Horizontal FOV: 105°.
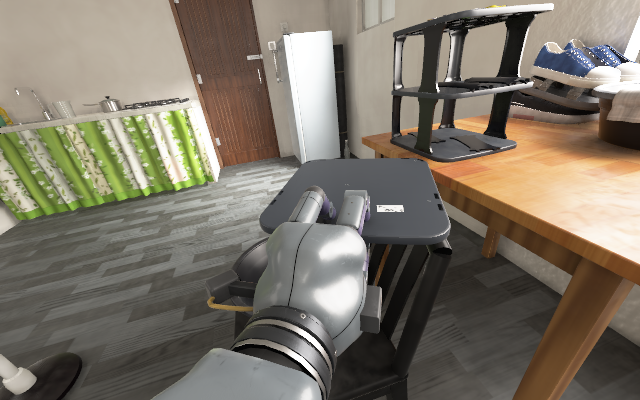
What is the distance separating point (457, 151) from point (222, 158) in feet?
9.895

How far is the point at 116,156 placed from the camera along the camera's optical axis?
2.331 m

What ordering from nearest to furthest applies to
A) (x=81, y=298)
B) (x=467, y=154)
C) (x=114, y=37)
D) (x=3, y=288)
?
(x=467, y=154)
(x=81, y=298)
(x=3, y=288)
(x=114, y=37)

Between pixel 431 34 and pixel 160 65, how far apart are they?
3003 millimetres

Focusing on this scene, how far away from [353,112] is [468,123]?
2.000 metres

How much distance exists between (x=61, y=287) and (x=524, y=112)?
2.492m

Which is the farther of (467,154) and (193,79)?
(193,79)

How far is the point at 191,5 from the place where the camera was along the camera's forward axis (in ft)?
8.101

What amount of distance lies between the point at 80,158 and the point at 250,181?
1521 millimetres

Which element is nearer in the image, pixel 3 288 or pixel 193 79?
pixel 3 288

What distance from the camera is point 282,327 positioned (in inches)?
5.22

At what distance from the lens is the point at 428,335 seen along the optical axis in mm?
990

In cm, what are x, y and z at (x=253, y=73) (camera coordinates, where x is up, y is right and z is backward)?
(147.0, -77.3, -287.2)

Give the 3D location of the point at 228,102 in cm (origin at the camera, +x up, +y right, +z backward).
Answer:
(115.1, -108.0, -291.7)

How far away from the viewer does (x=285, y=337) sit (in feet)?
0.414

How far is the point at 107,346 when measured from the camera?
3.598 ft

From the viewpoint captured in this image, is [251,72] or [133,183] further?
[251,72]

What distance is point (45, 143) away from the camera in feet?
7.004

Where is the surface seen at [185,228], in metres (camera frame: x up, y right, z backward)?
(-0.224, -1.058, -1.943)

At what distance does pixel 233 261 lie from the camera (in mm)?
1525

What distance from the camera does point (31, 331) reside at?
1.213 meters

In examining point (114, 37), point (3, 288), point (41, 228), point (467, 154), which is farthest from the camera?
point (114, 37)

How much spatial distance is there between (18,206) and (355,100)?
11.065 ft
